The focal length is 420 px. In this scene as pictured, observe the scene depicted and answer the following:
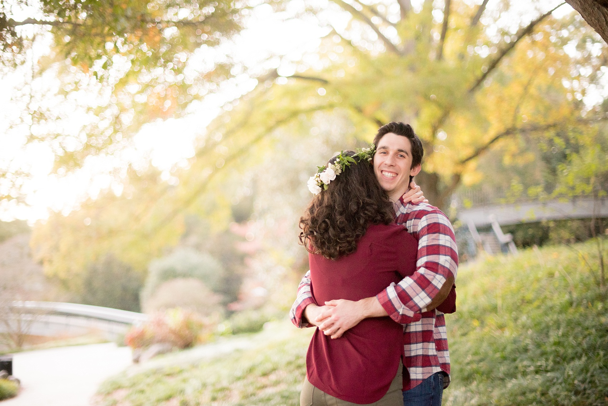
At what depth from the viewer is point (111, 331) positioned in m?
10.7

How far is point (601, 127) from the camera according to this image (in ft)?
19.5

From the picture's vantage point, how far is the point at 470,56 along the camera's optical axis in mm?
5133

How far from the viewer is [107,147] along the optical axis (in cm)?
458

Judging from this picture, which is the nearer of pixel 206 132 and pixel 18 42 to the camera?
pixel 18 42

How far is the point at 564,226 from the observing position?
21.9 ft

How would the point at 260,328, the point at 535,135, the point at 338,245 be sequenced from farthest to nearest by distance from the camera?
the point at 260,328
the point at 535,135
the point at 338,245

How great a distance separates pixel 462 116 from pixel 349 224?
12.6ft

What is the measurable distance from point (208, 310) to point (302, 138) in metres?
5.93

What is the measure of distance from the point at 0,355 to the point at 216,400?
2.32 meters

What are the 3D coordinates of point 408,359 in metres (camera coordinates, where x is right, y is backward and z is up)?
(0.43, -1.73, -0.64)

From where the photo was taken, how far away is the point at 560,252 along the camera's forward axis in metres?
6.51

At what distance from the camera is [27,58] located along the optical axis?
2922 mm

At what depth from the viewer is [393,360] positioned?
63.8 inches

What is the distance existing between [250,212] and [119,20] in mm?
18537

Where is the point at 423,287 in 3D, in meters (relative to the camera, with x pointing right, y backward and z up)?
(0.46, -1.61, -0.32)

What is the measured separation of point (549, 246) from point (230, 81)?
6023 millimetres

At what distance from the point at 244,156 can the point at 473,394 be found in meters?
4.41

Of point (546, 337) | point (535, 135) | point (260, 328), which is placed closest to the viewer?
point (546, 337)

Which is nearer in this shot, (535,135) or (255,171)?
(535,135)

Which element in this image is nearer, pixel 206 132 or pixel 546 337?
pixel 546 337

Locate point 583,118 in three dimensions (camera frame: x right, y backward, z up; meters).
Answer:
(3.60, -5.39, 1.09)

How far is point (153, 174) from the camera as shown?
555 cm
